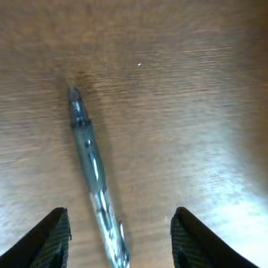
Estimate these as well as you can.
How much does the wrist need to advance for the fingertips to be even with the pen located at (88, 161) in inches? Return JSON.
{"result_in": 1.5}
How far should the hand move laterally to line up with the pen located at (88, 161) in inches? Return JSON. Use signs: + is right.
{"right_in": -0.7}
